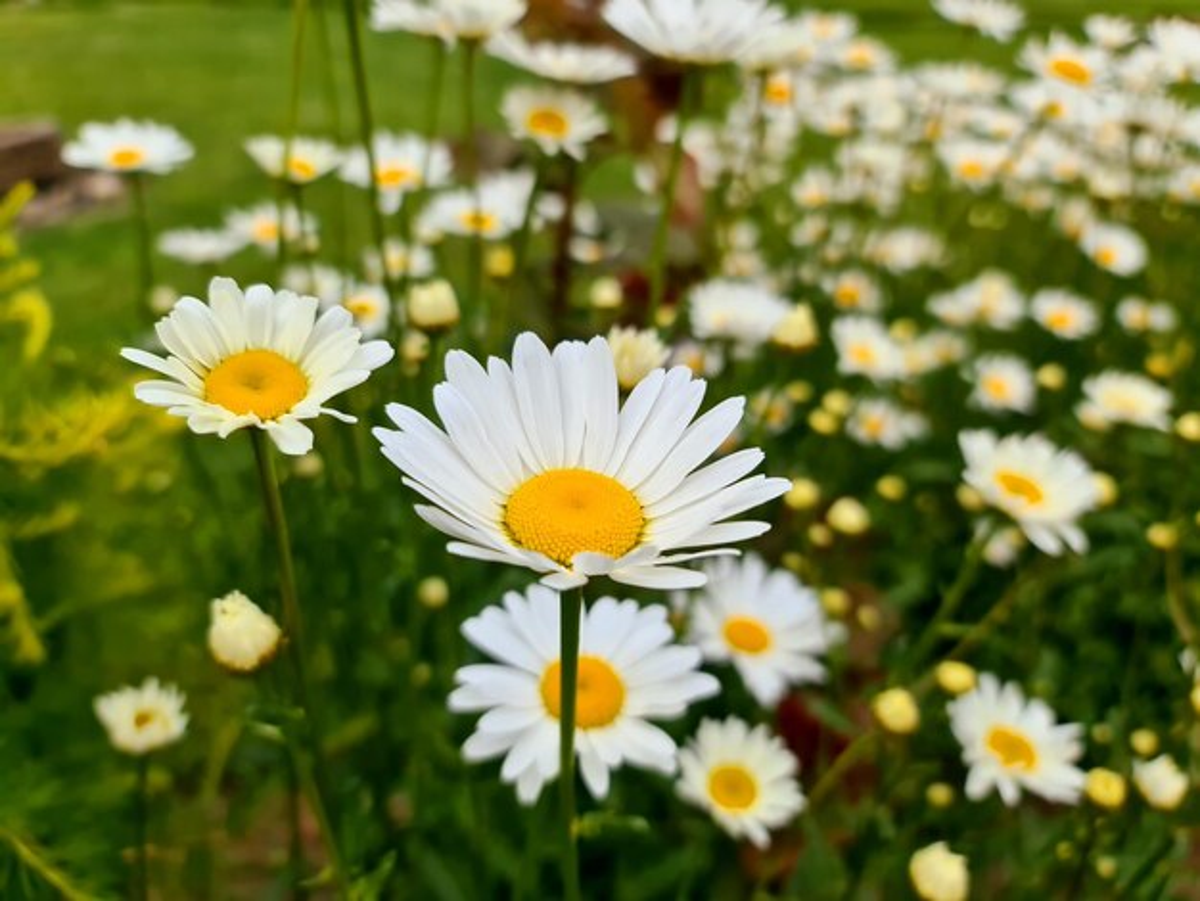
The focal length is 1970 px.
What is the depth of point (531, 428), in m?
0.270
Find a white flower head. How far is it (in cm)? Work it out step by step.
Position in the image: (577, 468)
Endpoints: (378, 430), (777, 495)
Apparent size = √((777 - 378)² + (495 - 430)²) = 404 px
Real size ≈ 5.4 cm
Distance = focal length × real size / apparent size = 1970 × 5.4 / 404 = 26.3 cm
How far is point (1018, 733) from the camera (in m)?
0.380
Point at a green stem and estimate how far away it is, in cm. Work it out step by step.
Position in the image: (296, 656)
Endpoints: (261, 430), (342, 894)
Apparent size = √((342 - 261)² + (894 - 430)²) = 471 px
Real size ≈ 6.7 cm
Distance = focal length × real size / apparent size = 1970 × 6.7 / 471 = 28.0 cm
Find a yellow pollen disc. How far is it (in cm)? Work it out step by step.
Position in the image: (574, 514)
Endpoints: (505, 510), (645, 520)
Apparent size = √((645 - 505)² + (520 - 510)²) = 140 px
Real size ≈ 1.9 cm
Distance = focal length × real size / apparent size = 1970 × 1.9 / 140 = 26.7 cm
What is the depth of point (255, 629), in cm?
29.2
